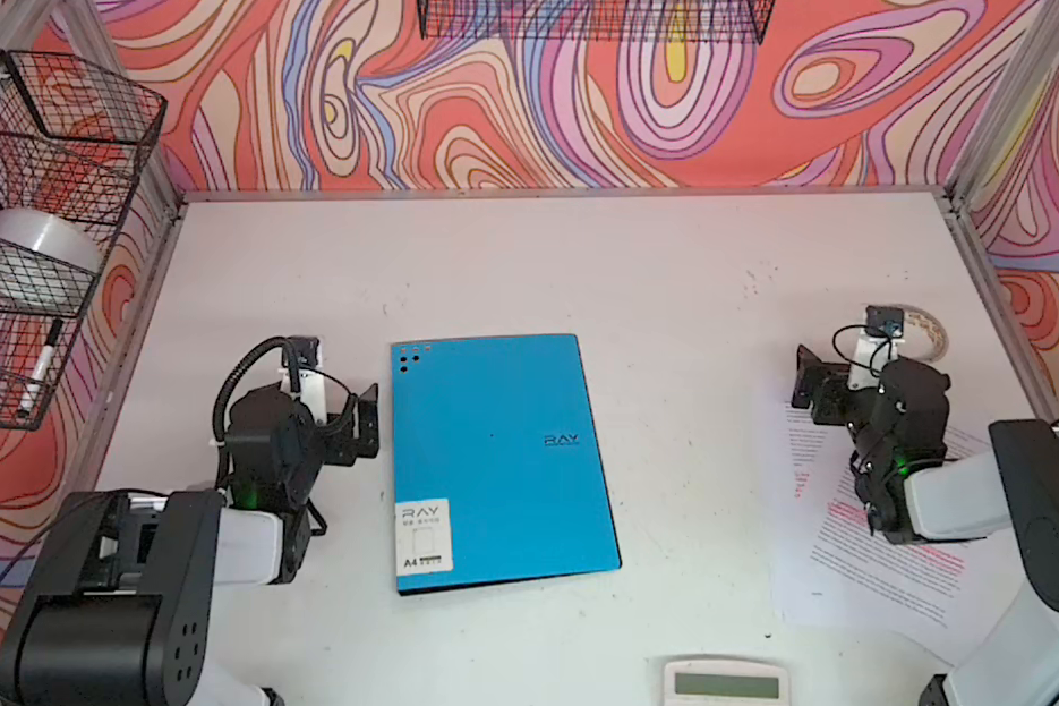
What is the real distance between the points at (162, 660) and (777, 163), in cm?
106.1
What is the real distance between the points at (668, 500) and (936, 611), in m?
0.287
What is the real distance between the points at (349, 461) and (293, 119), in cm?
53.7
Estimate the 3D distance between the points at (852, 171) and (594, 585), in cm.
76.0
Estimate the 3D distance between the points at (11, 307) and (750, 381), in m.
0.801
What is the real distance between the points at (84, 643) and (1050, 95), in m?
1.199
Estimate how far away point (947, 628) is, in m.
0.836
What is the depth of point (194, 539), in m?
0.490
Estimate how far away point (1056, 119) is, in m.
1.073
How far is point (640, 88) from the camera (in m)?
1.160
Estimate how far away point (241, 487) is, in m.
0.736
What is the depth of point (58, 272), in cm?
72.9
